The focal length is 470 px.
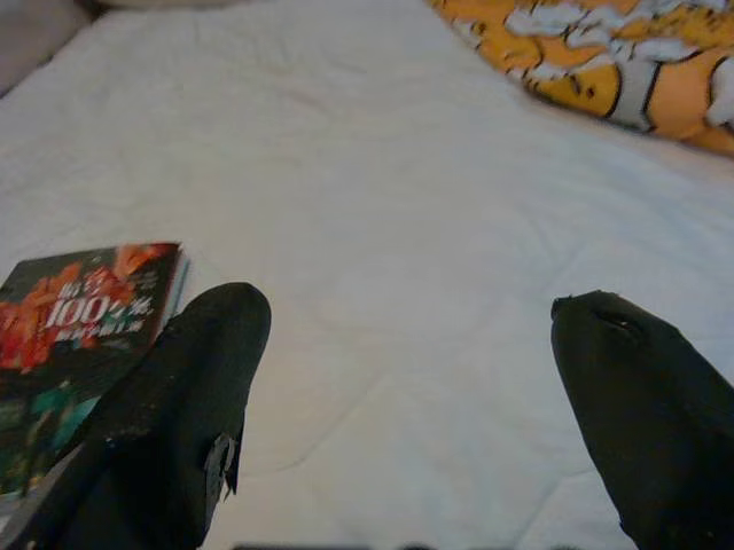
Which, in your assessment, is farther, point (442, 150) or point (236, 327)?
point (442, 150)

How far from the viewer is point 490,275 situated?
0.36 m

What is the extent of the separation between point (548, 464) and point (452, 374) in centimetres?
7.4

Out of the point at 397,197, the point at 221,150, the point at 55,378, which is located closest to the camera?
the point at 55,378

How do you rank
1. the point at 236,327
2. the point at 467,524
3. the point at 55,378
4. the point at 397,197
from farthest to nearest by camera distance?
the point at 397,197, the point at 55,378, the point at 467,524, the point at 236,327

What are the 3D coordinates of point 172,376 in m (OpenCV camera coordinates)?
(-0.027, 0.014, 0.064)

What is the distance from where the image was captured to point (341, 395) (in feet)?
0.94

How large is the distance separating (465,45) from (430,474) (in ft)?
2.13

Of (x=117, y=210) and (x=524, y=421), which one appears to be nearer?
(x=524, y=421)

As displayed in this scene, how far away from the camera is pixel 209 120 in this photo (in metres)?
0.56

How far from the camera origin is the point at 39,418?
280mm

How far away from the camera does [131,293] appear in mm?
346

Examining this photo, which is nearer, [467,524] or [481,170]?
[467,524]

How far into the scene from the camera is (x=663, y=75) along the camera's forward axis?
1.548 feet

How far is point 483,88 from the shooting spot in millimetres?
591

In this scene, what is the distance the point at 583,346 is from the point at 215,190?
42.4cm

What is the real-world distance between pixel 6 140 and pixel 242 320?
64.0 cm

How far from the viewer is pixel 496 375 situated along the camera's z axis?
295 millimetres

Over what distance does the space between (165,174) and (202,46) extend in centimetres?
40.0

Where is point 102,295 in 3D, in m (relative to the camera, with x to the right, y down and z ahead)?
(-0.202, 0.015, 0.347)

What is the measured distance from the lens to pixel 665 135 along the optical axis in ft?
1.58

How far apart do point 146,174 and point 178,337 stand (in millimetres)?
467

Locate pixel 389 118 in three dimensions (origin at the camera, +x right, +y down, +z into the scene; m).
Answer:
(0.021, -0.186, 0.550)
